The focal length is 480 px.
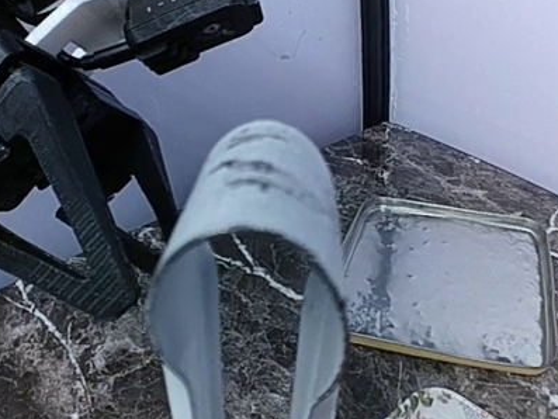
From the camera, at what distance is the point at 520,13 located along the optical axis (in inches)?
18.20

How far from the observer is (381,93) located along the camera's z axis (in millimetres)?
675

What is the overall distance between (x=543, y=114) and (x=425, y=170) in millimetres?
157

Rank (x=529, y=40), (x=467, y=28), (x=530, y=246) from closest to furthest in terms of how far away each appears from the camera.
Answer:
1. (x=530, y=246)
2. (x=529, y=40)
3. (x=467, y=28)

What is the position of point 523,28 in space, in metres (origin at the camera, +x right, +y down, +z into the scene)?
(0.276, -0.201, 0.468)

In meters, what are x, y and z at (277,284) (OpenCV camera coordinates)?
(-0.001, 0.063, 0.400)

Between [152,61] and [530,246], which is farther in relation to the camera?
[530,246]

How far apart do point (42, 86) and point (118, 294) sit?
69 mm

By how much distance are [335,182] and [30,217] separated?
0.330m

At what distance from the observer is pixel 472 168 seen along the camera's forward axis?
0.540 m

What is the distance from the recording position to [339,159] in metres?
0.577

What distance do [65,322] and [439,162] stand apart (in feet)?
1.447

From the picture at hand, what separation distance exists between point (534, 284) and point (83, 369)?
1.213 ft

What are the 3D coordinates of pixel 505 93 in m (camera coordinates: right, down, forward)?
(0.272, -0.138, 0.523)

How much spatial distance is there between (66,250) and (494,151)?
1.710ft

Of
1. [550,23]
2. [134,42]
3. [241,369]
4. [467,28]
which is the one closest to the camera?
[134,42]

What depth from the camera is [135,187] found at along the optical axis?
0.511 m

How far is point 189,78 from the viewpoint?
0.506 meters

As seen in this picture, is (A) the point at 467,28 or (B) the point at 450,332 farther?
(A) the point at 467,28

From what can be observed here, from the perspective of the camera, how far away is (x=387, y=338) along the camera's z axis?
0.338 meters

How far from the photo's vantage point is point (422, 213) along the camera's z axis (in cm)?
46.6

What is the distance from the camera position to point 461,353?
31.9 cm

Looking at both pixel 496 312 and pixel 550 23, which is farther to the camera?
pixel 550 23
